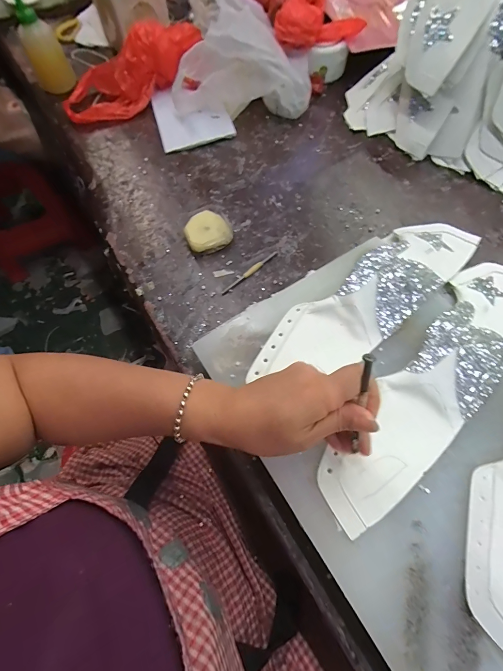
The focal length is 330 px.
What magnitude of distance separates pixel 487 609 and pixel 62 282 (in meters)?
1.51

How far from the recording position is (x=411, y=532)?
0.28 meters

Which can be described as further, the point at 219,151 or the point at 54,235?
the point at 54,235

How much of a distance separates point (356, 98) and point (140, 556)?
0.75m

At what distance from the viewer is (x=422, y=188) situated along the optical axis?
0.51m

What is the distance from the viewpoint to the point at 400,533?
0.28 metres

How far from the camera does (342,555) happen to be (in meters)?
0.27

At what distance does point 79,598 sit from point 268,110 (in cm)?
70.0

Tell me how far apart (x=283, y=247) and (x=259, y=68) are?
1.038ft

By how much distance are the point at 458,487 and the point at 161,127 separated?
0.70m

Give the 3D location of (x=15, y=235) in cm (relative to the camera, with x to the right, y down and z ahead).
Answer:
(-91.6, -38.8, 126.3)

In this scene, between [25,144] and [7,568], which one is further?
[25,144]

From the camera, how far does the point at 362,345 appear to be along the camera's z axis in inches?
13.66

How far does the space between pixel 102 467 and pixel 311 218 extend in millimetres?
471

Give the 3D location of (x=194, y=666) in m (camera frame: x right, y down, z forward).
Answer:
(-0.040, 0.233, 0.230)

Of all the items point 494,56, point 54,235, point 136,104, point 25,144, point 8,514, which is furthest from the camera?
point 54,235

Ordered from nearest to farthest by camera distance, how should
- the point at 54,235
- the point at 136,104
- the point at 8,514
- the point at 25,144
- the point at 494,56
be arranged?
the point at 8,514, the point at 494,56, the point at 136,104, the point at 25,144, the point at 54,235

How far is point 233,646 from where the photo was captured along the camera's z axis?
284mm

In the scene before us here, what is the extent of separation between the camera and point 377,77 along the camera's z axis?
1.954 ft

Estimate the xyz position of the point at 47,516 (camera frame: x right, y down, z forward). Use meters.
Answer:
(-0.139, 0.123, 0.223)

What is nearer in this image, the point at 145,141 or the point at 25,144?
the point at 145,141

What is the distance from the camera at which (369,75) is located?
2.033 ft

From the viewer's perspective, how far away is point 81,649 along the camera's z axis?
6.98 inches
